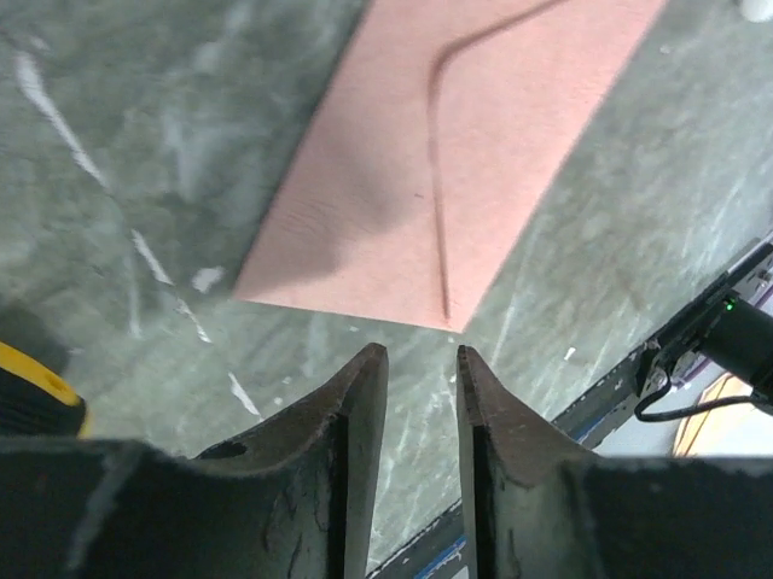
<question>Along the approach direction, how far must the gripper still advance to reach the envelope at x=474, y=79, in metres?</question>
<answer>0.070 m</answer>
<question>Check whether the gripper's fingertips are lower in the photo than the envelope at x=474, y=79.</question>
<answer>yes</answer>
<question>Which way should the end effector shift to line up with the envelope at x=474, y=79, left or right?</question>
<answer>right</answer>
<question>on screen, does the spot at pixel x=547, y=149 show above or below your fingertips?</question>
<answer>above</answer>
